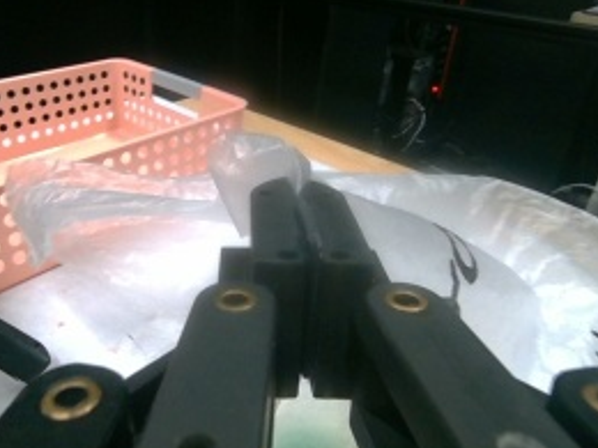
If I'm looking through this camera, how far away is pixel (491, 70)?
About 72.4 inches.
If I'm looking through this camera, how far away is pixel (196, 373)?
About 2.3 inches.
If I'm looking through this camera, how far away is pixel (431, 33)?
About 76.2 inches.
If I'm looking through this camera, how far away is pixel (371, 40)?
About 66.9 inches.
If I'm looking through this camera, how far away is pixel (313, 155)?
About 22.4 inches.
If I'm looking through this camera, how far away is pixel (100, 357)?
About 11.1 inches.
